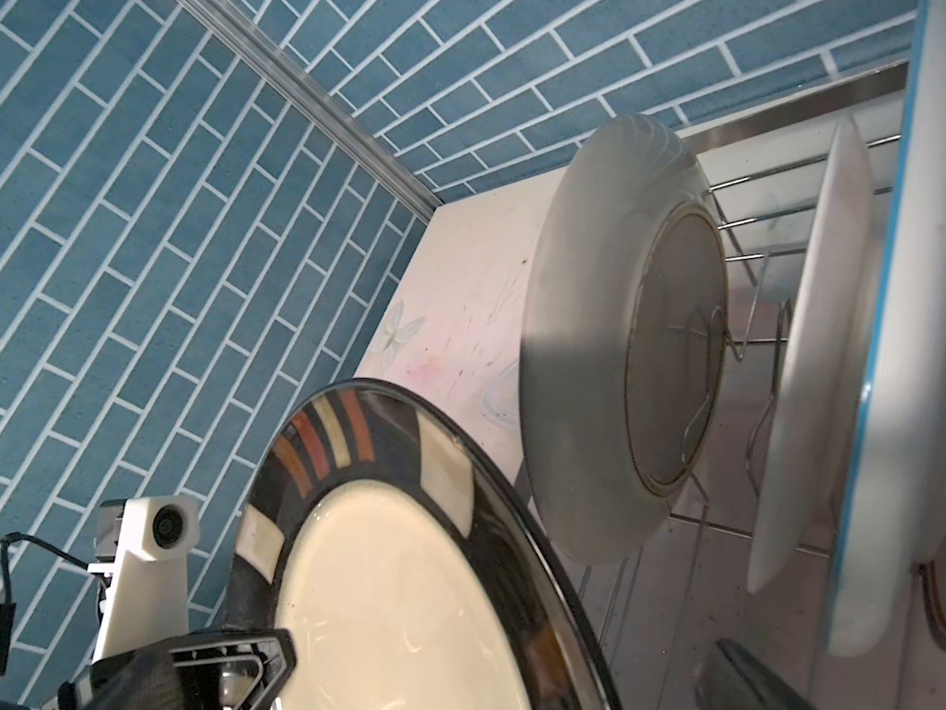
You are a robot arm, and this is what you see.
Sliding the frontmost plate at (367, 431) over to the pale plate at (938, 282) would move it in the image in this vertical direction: up.
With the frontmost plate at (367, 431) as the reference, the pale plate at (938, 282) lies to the right in the picture.
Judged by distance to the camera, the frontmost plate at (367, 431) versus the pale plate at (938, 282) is farther.
